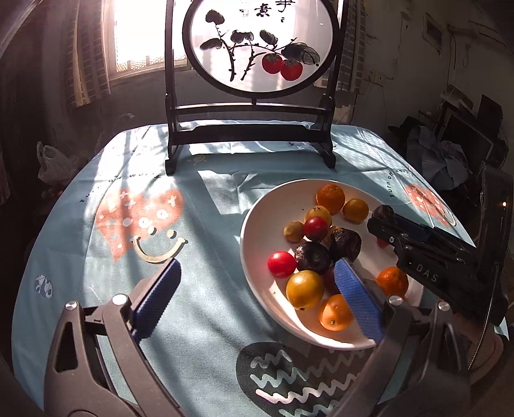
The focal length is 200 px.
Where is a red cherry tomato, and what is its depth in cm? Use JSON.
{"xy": [281, 262], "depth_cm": 20.4}
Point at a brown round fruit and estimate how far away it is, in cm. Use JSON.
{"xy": [304, 288], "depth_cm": 16.9}
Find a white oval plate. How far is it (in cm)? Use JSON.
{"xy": [288, 203], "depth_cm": 29.4}
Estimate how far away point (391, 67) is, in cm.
80.7
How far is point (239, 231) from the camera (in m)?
0.268
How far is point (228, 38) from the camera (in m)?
0.280
